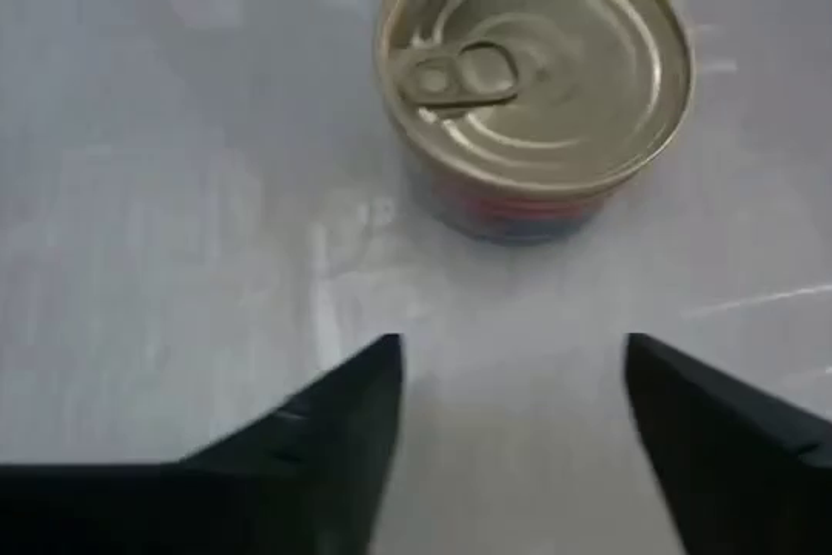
Prompt: What is the forward (approach-axis) distance from the jaw tips to the can in inches? Answer in a sentence.
Response: Measured along the approach axis, the fingertips are short of the can by 1.5 in.

Prompt: Which vertical way does the arm shift, in its camera's picture, to aim straight at the can? Answer in a sentence.
Response: Going by the hand-eye camera, the hand must shift toward the can up.

Prompt: Estimate how far the can sits to the left or right of the gripper tips. Use inches. Answer in a sentence.
Response: The horizontal offset in the image from the tool tip to the can is 0.2 in right.

